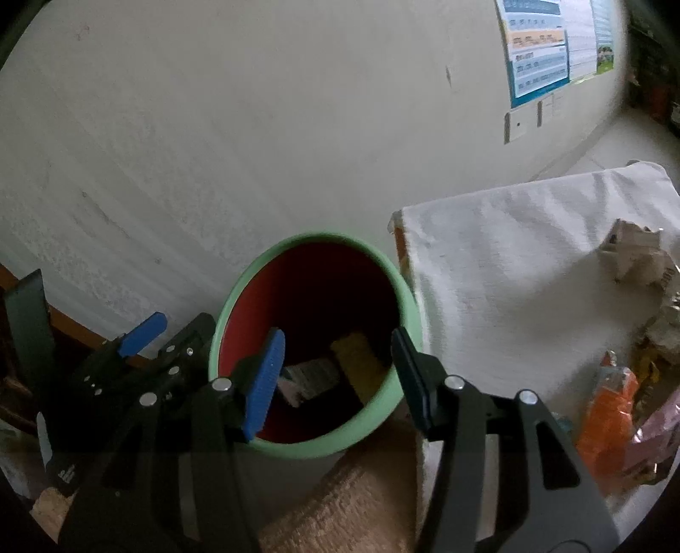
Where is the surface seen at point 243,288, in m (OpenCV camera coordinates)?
(-0.120, 0.026, 0.316)

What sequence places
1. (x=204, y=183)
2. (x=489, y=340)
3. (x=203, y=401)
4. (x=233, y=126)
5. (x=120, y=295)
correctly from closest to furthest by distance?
(x=203, y=401) < (x=489, y=340) < (x=233, y=126) < (x=204, y=183) < (x=120, y=295)

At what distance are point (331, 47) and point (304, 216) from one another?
10.97 inches

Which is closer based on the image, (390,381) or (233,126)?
(390,381)

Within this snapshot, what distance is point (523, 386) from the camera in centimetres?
16.4

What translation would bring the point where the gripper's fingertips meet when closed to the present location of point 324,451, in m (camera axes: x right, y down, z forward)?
(-0.012, 0.104, 0.036)

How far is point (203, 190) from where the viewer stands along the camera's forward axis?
331 mm

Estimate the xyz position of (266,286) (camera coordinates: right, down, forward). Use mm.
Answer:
(-93, 24, 331)

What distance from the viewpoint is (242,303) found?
1.052 feet

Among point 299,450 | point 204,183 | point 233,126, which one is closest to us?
point 299,450

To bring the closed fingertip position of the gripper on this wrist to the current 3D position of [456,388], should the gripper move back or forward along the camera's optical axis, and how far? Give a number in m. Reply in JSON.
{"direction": "back", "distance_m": 0.057}

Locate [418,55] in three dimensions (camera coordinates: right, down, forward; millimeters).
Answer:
(126, -337, 298)

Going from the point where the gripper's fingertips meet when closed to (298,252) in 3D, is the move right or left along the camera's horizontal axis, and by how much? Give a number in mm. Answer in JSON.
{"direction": "left", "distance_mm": 49}

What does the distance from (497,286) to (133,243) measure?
1.628ft

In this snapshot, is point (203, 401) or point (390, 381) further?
point (390, 381)

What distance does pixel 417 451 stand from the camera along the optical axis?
17.3cm

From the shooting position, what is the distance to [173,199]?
0.316 m

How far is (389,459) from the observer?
0.617 ft

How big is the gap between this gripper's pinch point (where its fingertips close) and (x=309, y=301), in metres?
0.234

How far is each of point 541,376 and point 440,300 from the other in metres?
0.125

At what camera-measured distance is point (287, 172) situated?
369 mm

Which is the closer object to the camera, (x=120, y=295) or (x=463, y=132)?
(x=120, y=295)

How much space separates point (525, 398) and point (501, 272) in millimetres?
195

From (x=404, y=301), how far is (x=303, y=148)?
26.7cm

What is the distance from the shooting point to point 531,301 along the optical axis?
0.198 meters

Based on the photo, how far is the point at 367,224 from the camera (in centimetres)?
50.9

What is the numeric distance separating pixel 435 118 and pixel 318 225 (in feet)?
0.972
